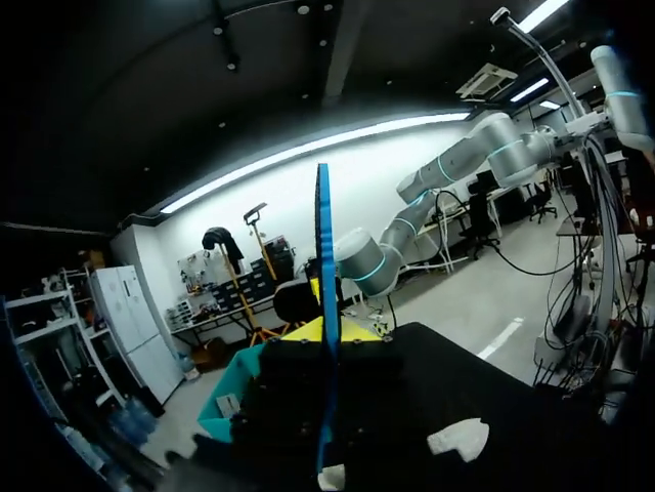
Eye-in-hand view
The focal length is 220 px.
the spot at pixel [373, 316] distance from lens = 260 centimeters
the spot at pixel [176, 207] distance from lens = 276 centimeters
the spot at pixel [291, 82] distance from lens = 245 centimeters
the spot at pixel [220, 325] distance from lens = 295 centimeters
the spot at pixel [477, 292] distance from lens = 191 centimeters
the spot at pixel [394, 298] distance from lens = 286 centimeters
